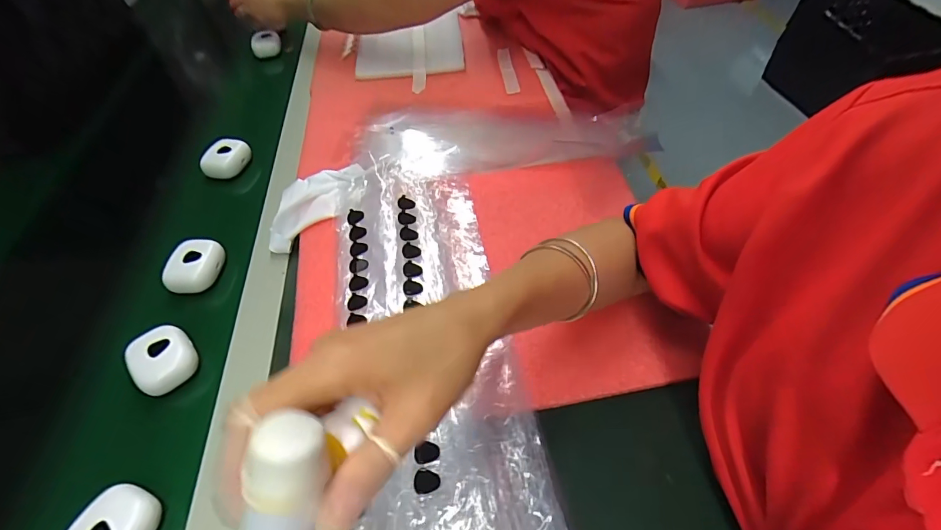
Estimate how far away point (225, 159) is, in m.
0.528
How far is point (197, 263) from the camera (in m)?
0.428
